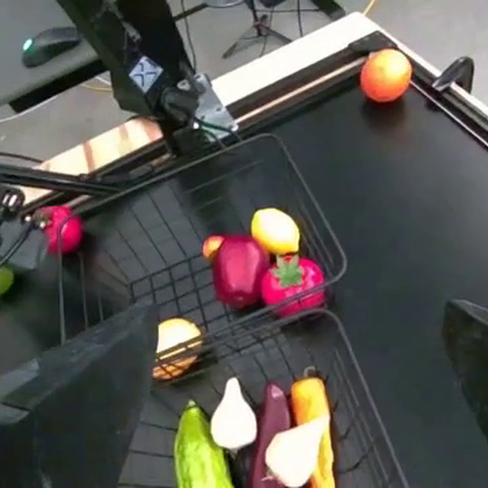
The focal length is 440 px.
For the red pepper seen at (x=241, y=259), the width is 0.063 metres.
